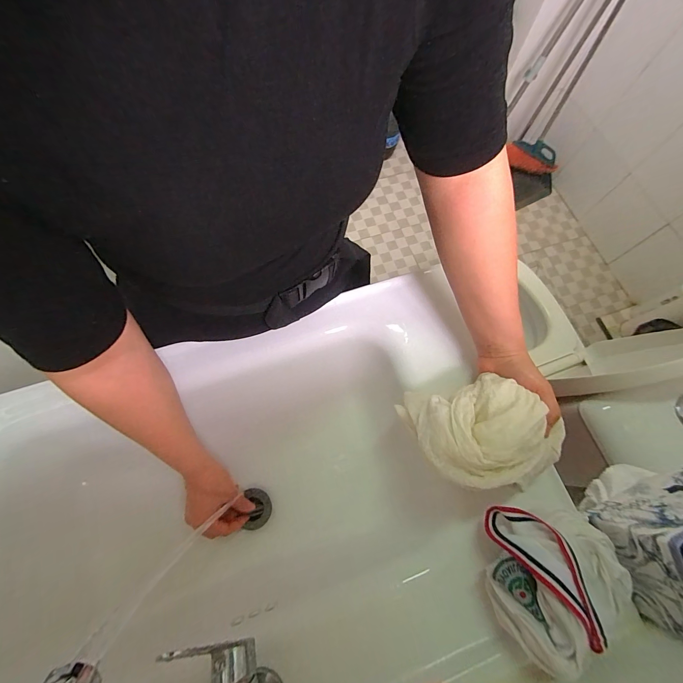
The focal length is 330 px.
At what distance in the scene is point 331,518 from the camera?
0.48 m

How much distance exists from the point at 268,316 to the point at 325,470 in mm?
263

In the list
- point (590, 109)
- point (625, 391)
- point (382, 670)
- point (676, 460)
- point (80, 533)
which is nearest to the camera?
point (382, 670)

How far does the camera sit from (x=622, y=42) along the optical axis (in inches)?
44.97

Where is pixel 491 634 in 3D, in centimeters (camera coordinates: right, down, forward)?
(16.1, 31.3, 35.0)

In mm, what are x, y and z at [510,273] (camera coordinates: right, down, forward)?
(192, -78, 371)

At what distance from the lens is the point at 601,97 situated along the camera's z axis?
4.179ft

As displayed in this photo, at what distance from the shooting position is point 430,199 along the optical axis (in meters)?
0.36

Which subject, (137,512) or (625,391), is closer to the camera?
(137,512)

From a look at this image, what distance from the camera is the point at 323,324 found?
0.52 m

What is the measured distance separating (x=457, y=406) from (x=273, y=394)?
31.2 centimetres

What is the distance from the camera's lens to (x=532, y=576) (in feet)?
1.04

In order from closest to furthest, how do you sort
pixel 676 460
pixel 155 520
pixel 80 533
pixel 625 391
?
pixel 80 533
pixel 155 520
pixel 676 460
pixel 625 391

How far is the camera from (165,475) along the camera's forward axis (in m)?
0.51

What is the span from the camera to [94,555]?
445mm

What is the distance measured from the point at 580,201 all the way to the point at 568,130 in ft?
1.00

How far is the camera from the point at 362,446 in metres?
0.50

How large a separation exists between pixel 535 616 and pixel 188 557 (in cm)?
44.6

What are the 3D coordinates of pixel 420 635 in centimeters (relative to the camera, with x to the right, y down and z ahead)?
(9.0, 33.7, 37.6)

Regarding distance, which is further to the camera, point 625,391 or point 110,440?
point 625,391

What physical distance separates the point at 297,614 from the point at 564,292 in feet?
5.26

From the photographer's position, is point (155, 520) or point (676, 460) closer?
point (155, 520)

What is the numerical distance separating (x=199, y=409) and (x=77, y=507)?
195mm
